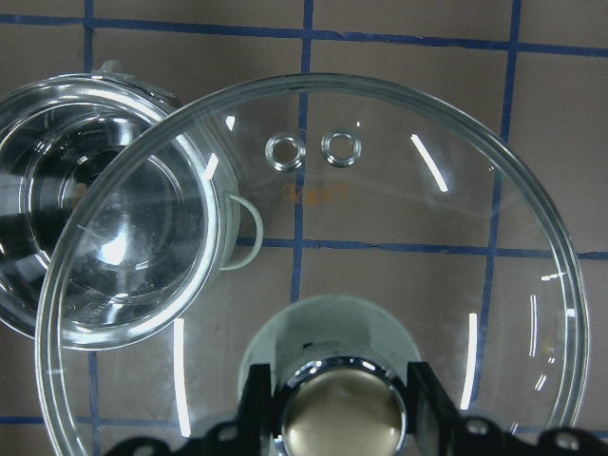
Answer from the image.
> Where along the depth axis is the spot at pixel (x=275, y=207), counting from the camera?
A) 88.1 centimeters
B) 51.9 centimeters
B
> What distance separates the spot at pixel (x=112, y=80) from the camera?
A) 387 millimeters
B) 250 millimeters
A
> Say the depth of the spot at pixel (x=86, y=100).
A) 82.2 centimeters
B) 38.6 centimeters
B
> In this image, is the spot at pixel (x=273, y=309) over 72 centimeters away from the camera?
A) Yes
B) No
B
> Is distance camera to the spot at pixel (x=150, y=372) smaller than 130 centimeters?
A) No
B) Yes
B
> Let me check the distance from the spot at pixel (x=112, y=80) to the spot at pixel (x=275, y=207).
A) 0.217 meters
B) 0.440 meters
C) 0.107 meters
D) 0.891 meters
A
